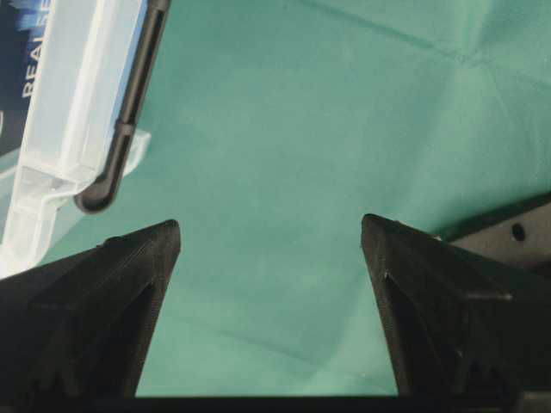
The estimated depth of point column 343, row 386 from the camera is 0.38m.
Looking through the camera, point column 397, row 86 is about 0.29m away.
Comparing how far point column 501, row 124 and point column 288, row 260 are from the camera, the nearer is point column 501, row 124.
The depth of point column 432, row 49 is 0.28m.
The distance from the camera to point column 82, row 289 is 0.10m.
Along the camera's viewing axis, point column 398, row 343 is 0.13m out.
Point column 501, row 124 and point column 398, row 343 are 0.20m apart.
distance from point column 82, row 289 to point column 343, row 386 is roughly 0.30m
